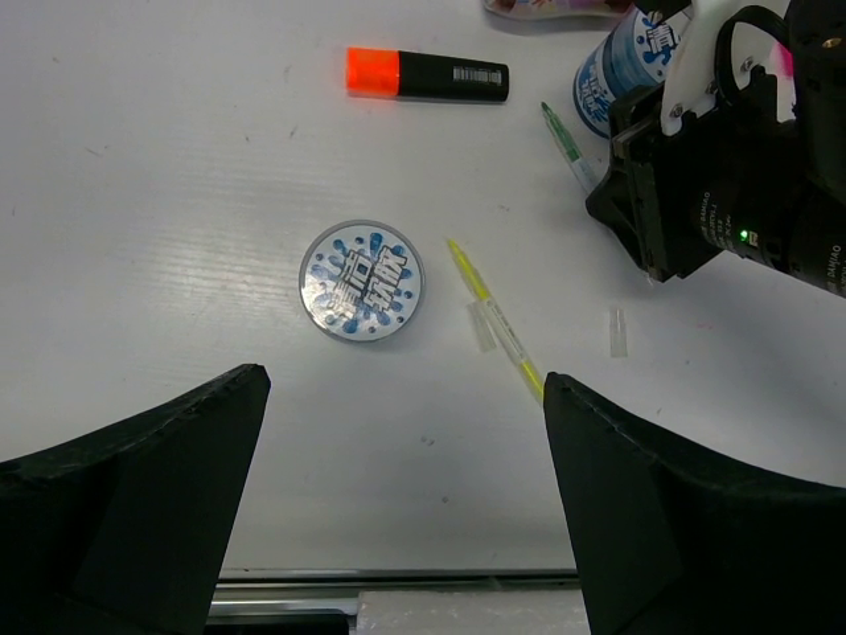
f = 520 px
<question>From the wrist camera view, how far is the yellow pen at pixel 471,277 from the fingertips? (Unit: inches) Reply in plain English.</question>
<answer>The yellow pen at pixel 471,277 lies roughly 7.7 inches from the fingertips.</answer>
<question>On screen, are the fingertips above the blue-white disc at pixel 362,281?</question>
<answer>No.</answer>
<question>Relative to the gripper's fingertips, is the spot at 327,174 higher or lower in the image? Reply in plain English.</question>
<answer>In the image, the spot at 327,174 appears higher than the gripper's fingertips.</answer>
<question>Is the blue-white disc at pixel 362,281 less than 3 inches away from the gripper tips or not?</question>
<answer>No.</answer>
